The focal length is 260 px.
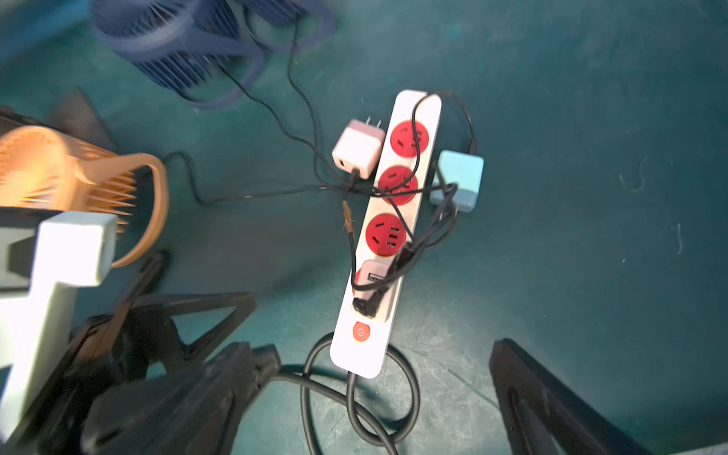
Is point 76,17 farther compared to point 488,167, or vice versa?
point 76,17

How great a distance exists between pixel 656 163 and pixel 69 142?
1.927 ft

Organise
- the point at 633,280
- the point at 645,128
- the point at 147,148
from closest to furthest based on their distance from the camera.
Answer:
the point at 633,280, the point at 645,128, the point at 147,148

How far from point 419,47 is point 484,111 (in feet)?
0.36

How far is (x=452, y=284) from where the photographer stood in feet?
0.82

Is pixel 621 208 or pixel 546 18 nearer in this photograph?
pixel 621 208

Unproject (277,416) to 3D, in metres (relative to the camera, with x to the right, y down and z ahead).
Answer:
(-0.088, 0.190, 0.259)

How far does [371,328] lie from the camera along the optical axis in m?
0.23

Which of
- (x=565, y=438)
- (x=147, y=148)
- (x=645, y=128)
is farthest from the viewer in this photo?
(x=147, y=148)

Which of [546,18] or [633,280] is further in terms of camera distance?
[546,18]

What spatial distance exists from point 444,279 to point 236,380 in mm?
206

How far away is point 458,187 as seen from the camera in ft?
0.76

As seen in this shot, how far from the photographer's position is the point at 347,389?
232 millimetres

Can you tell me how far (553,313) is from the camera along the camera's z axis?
0.750ft

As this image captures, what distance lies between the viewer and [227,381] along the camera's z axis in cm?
8.3

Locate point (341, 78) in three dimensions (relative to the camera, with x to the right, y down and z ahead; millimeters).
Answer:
(-29, -161, 322)

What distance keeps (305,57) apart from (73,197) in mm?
288

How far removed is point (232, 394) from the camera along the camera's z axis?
0.09 metres

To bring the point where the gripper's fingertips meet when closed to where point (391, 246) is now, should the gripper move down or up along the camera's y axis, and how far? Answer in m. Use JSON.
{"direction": "up", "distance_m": 0.024}

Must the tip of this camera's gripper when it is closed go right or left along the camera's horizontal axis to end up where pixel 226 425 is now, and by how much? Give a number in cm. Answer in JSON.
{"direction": "left", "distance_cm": 5.0}

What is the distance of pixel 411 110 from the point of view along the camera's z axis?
26.8 cm

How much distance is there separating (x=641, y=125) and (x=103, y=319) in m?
0.46

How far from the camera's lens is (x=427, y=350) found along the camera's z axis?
9.57 inches

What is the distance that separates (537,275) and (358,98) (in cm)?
26.0

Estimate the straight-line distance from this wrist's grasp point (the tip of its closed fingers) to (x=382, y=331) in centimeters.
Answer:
13.9

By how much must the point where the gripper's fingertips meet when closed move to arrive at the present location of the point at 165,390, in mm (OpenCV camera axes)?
(-97, 25, 24)

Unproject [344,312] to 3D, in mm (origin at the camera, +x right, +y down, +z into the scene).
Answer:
(-18, 83, 235)
